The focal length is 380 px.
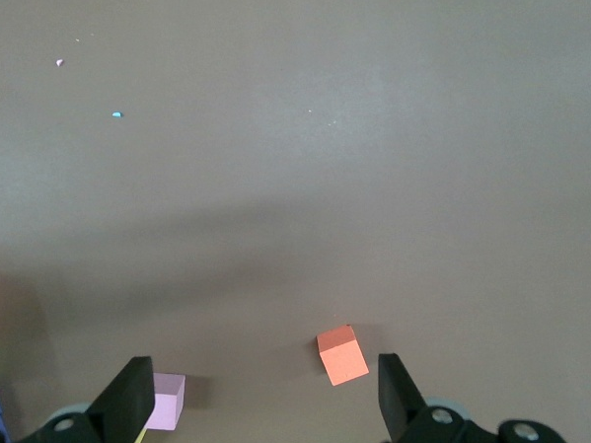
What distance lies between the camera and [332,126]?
57.9cm

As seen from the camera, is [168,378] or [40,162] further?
[168,378]

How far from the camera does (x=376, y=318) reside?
0.631m

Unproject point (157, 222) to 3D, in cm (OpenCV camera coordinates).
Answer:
(-21.6, 0.2, 59.3)

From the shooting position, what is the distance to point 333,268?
615 mm

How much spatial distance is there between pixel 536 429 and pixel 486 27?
621mm

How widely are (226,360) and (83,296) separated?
0.254 meters

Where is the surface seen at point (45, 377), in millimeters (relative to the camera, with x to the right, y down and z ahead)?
(-417, 261, 629)

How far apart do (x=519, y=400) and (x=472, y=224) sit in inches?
13.01

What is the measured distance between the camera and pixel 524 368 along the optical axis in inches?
25.78

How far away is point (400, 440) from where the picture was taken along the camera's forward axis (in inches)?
3.68

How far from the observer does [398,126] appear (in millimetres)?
582

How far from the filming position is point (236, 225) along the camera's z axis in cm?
59.9

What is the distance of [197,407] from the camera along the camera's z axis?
0.647 meters

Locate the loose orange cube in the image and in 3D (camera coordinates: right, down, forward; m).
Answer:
[341, 355], at (0.070, 0.204, 0.580)

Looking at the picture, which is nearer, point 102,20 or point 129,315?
point 102,20

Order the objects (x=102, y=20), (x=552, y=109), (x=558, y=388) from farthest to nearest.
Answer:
(x=558, y=388) → (x=552, y=109) → (x=102, y=20)

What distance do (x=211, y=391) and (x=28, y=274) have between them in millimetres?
351
